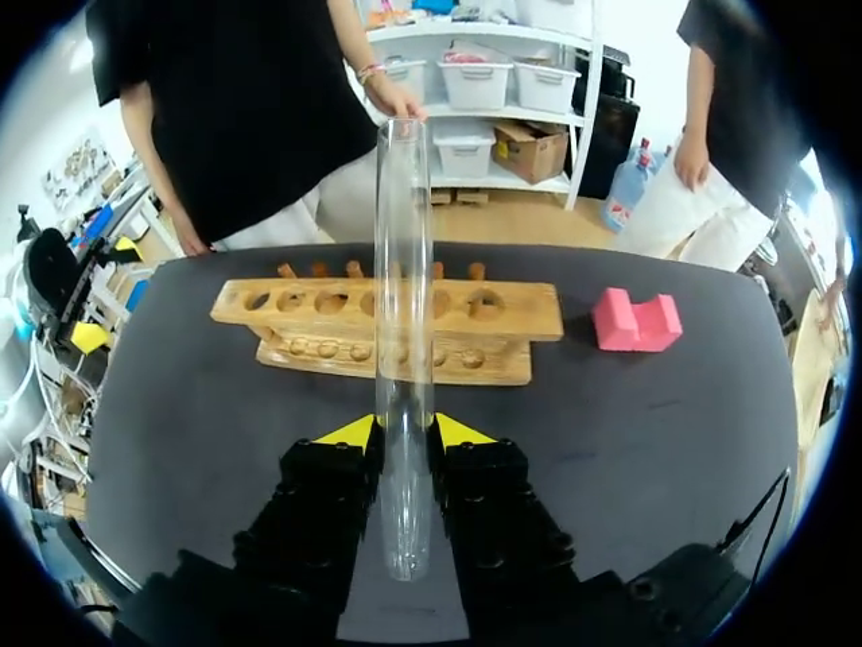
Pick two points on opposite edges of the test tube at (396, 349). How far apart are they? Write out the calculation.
Real span: about 2.0 cm
Edges: (376, 349), (431, 349)
Span in pixels = 431 - 376 = 55 px
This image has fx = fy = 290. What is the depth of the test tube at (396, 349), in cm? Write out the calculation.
Distance = focal length * real span / span in pixels = 290 * 2.0 / 55 = 10.5 cm
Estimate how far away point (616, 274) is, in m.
0.26
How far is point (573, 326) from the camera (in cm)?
23.1
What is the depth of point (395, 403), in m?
0.10
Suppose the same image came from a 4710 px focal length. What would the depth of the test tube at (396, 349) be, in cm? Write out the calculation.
Distance = focal length * real span / span in pixels = 4710 * 2.0 / 55 = 171.3 cm
